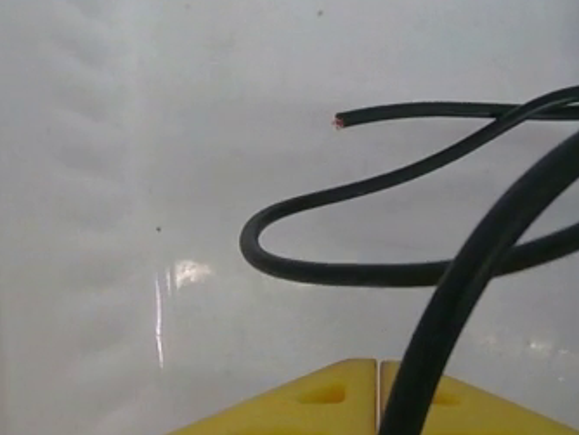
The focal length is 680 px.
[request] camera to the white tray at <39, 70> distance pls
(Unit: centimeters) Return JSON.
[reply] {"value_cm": 16.7}
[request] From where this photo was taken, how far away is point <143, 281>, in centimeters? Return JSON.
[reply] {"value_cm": 19.6}
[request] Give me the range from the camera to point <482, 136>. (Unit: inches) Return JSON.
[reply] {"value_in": 7.5}
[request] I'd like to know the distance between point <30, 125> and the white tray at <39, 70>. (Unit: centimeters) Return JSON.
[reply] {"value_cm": 1.5}
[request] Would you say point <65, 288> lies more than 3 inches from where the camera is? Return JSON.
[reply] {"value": true}
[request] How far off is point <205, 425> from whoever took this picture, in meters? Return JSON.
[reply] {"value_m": 0.076}
